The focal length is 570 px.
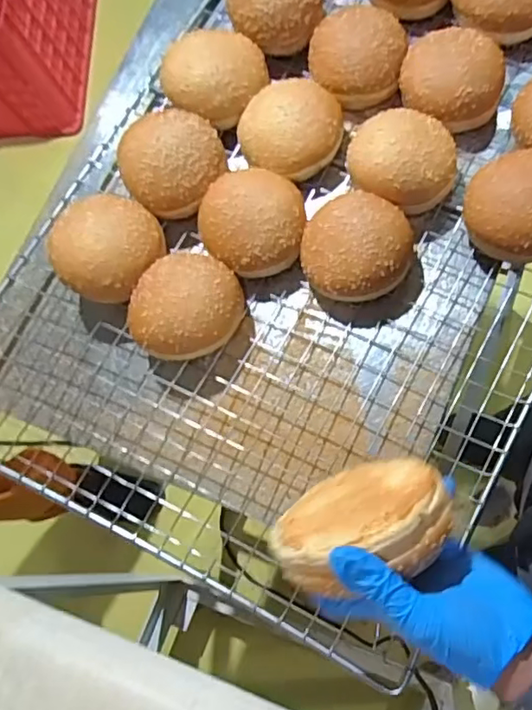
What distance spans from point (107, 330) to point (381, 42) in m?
0.405

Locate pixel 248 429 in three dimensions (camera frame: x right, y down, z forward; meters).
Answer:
(-0.009, 0.080, 0.558)

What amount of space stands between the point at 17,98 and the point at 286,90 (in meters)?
1.378

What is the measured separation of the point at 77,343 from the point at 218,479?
0.701ft

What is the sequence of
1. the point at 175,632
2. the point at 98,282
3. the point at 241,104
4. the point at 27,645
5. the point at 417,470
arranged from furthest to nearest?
the point at 175,632, the point at 241,104, the point at 98,282, the point at 27,645, the point at 417,470

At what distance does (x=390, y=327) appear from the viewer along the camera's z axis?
554mm

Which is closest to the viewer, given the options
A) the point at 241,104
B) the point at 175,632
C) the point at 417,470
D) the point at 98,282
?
the point at 417,470

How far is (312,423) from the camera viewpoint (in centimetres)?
54.4

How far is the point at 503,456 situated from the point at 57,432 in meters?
0.433

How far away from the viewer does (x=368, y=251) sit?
1.753ft

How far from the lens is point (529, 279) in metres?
0.525

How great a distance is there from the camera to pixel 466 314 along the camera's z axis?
1.770 feet

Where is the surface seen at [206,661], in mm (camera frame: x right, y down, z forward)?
(-116, 660, 1153)

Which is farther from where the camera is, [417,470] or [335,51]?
[335,51]

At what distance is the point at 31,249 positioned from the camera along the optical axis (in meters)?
0.666

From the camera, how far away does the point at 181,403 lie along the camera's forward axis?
58.7cm

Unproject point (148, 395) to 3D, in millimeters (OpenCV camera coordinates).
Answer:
(-107, 51, 602)

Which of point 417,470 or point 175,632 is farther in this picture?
point 175,632

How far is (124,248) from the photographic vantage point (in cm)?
60.1

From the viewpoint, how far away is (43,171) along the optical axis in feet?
5.905

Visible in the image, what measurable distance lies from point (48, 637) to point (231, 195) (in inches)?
16.28

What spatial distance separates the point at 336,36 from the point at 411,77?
0.289 feet
